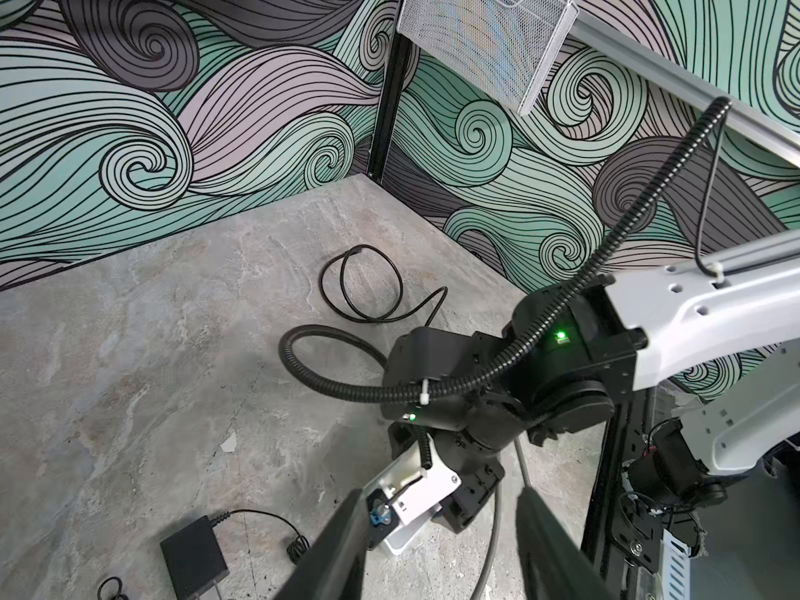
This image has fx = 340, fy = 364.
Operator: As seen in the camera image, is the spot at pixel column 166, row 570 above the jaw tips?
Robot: No
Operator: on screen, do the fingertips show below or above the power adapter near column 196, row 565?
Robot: Above
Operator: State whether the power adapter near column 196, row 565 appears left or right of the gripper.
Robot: Left
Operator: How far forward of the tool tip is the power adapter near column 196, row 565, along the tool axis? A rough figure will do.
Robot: 10 cm
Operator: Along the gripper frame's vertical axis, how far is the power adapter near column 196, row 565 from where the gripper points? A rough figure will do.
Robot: 22 cm down
